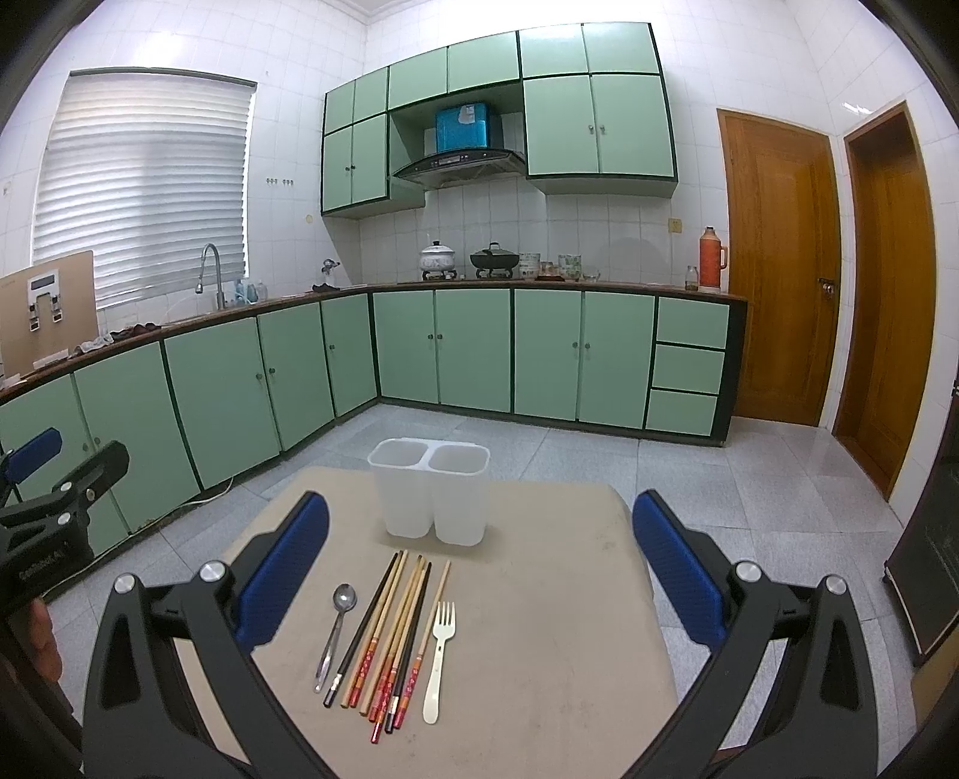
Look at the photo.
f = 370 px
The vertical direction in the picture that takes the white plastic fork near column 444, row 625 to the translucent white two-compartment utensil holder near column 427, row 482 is up.
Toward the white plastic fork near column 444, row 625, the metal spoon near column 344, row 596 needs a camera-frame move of 4.8 inches right, 0.4 inches down and 1.1 inches back.
